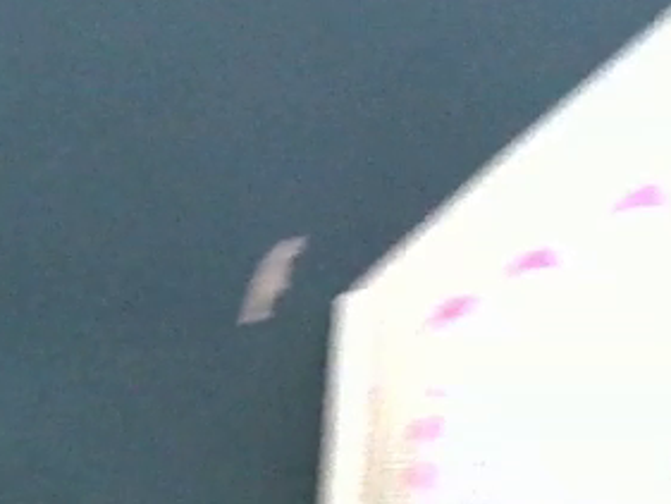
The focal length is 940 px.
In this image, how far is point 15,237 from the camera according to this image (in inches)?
12.21

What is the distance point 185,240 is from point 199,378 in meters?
0.052

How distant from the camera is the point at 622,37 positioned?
481 mm

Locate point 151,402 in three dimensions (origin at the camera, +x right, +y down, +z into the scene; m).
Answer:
(-0.061, 0.050, 0.304)

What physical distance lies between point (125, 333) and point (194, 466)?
0.167ft

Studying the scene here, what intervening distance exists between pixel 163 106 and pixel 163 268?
0.223ft

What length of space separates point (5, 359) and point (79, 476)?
0.045m

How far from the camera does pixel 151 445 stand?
0.975 ft

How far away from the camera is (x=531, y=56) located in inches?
17.70

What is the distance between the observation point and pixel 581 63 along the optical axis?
1.513 ft

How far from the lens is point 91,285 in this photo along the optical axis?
0.314 m

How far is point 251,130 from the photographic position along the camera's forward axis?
369 millimetres

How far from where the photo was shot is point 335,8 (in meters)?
0.415

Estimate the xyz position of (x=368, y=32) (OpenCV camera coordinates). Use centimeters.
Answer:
(1.3, -9.3, 41.6)

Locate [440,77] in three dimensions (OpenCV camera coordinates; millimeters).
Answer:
(44, -74, 421)

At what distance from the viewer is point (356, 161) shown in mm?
383
